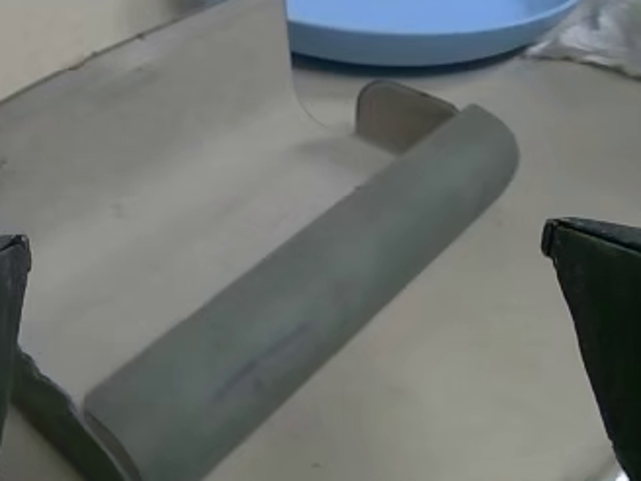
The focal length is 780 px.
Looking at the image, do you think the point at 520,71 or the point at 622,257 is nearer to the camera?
the point at 622,257

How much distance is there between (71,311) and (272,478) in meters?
0.065

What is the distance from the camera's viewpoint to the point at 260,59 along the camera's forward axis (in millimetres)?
241

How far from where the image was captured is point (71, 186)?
0.652ft

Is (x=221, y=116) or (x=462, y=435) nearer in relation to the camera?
(x=462, y=435)

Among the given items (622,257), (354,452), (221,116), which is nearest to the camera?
(622,257)

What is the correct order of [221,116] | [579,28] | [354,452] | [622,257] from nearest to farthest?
[622,257] → [354,452] → [221,116] → [579,28]

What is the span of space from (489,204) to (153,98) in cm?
9.8

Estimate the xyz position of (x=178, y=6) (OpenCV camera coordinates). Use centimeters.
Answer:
(-6.6, -10.9, 34.8)

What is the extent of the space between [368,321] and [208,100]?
0.088 metres

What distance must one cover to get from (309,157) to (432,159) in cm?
5.2

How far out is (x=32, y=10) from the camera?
338 millimetres

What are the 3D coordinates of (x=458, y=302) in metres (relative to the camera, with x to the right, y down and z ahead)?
(0.036, 0.016, 0.212)

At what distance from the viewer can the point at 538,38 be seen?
0.310 m

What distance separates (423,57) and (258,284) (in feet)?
0.499

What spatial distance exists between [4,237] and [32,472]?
76 millimetres

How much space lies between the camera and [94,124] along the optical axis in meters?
0.197

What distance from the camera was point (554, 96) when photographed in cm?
29.7

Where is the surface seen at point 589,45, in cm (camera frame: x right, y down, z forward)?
(10.4, -7.6, 31.1)

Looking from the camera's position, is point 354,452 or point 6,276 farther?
point 354,452

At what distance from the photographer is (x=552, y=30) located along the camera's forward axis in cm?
31.9

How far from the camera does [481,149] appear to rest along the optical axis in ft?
0.708

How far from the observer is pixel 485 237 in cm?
23.2
